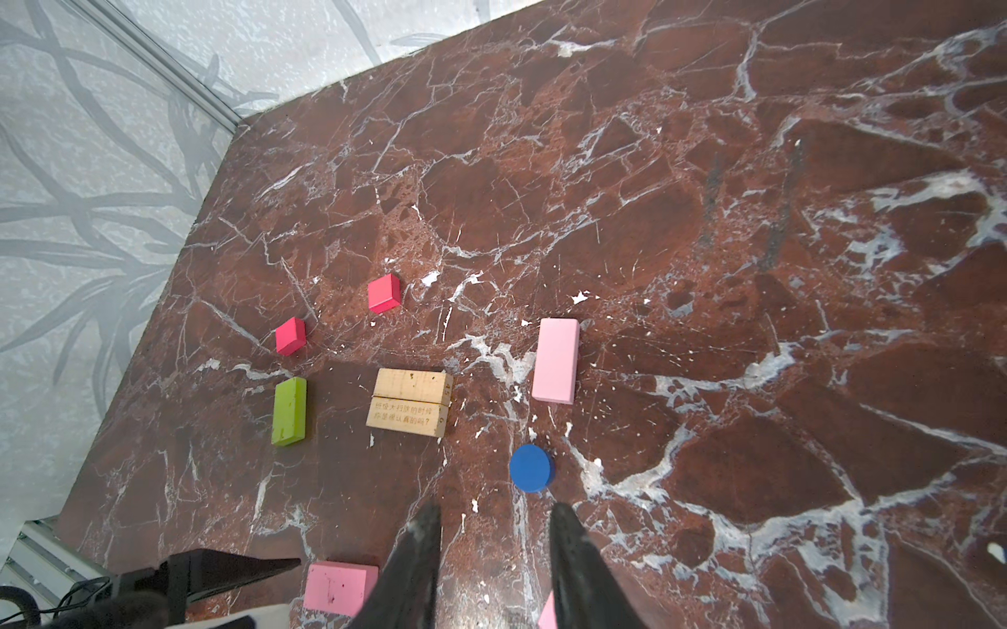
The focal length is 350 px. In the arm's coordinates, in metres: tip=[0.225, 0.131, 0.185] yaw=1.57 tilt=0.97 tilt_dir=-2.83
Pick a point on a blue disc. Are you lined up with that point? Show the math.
Blue disc: at (533, 468)
Where the gripper would land, going straight down: (594, 501)
Gap right in the picture ~ -0.038 m
Gap up in the picture ~ 0.021 m
Picture right, in the arm's axes = (cos(yaw), sin(yaw)) = (cos(1.57), sin(1.57)) = (0.001, 1.000)
Picture up, in the arm's axes = (-sin(yaw), cos(yaw)) = (-1.000, 0.001)
Move = gap right * picture right + gap up * picture up = -0.038 * (0.001, 1.000) + 0.021 * (-1.000, 0.001) = (-0.021, -0.038) m
Goal = tip + move = (0.225, 0.131) + (-0.021, -0.038) = (0.204, 0.093) m
Distance to move = sqrt((-0.021)**2 + (-0.038)**2) = 0.043 m
Lined up (within 0.02 m)? 0.043 >= 0.02, so no
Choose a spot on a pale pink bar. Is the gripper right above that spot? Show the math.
Pale pink bar: at (554, 381)
Where the gripper would land, going straight down: (594, 501)
Gap right in the picture ~ -0.017 m
Gap up in the picture ~ 0.077 m
Picture right, in the arm's axes = (cos(yaw), sin(yaw)) = (cos(1.57), sin(1.57)) = (0.001, 1.000)
Picture up, in the arm's axes = (-sin(yaw), cos(yaw)) = (-1.000, 0.001)
Move = gap right * picture right + gap up * picture up = -0.017 * (0.001, 1.000) + 0.077 * (-1.000, 0.001) = (-0.077, -0.017) m
Goal = tip + move = (0.225, 0.131) + (-0.077, -0.017) = (0.148, 0.114) m
Distance to move = sqrt((-0.077)**2 + (-0.017)**2) = 0.079 m
Lined up (within 0.02 m)? 0.079 >= 0.02, so no
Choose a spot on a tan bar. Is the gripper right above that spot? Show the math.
Tan bar: at (421, 418)
Where the gripper would land, going straight down: (594, 501)
Gap right in the picture ~ -0.134 m
Gap up in the picture ~ 0.061 m
Picture right, in the arm's axes = (cos(yaw), sin(yaw)) = (cos(1.57), sin(1.57)) = (0.001, 1.000)
Picture up, in the arm's axes = (-sin(yaw), cos(yaw)) = (-1.000, 0.001)
Move = gap right * picture right + gap up * picture up = -0.134 * (0.001, 1.000) + 0.061 * (-1.000, 0.001) = (-0.061, -0.134) m
Goal = tip + move = (0.225, 0.131) + (-0.061, -0.134) = (0.164, -0.003) m
Distance to move = sqrt((-0.061)**2 + (-0.134)**2) = 0.147 m
Lined up (within 0.02 m)? 0.147 >= 0.02, so no
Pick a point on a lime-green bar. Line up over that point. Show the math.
Lime-green bar: at (291, 389)
Where the gripper would land, going straight down: (594, 501)
Gap right in the picture ~ -0.297 m
Gap up in the picture ~ 0.102 m
Picture right, in the arm's axes = (cos(yaw), sin(yaw)) = (cos(1.57), sin(1.57)) = (0.001, 1.000)
Picture up, in the arm's axes = (-sin(yaw), cos(yaw)) = (-1.000, 0.001)
Move = gap right * picture right + gap up * picture up = -0.297 * (0.001, 1.000) + 0.102 * (-1.000, 0.001) = (-0.102, -0.297) m
Goal = tip + move = (0.225, 0.131) + (-0.102, -0.297) = (0.123, -0.166) m
Distance to move = sqrt((-0.102)**2 + (-0.297)**2) = 0.314 m
Already lined up (within 0.02 m)? 0.314 >= 0.02, so no
